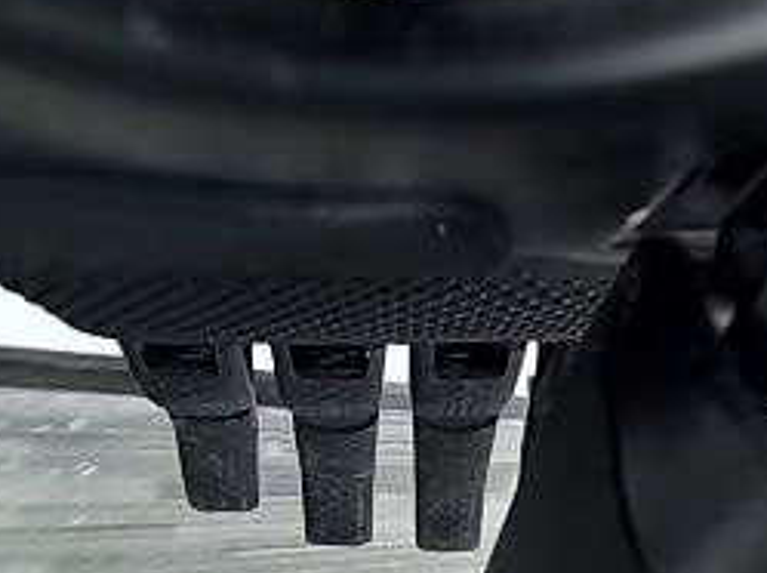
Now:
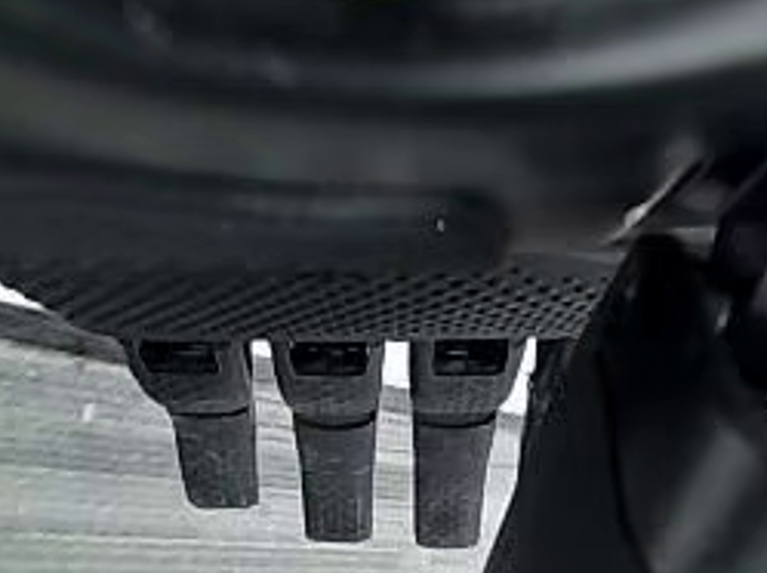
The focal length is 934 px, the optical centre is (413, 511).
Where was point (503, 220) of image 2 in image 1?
on the gripper
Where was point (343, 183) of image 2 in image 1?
on the gripper
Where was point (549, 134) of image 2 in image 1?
on the gripper
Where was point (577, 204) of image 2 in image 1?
on the gripper
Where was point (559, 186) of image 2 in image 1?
on the gripper
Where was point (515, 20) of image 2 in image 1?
on the gripper
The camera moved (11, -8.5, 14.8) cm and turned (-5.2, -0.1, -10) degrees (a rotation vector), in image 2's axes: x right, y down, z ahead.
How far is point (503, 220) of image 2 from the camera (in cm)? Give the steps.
Same point in image 1: it moves with the camera, so can't triangulate
Depth by eye ≈ 6.1 cm
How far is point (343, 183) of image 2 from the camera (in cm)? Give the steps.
Same point in image 1: it moves with the camera, so can't triangulate
Depth by eye ≈ 5.7 cm
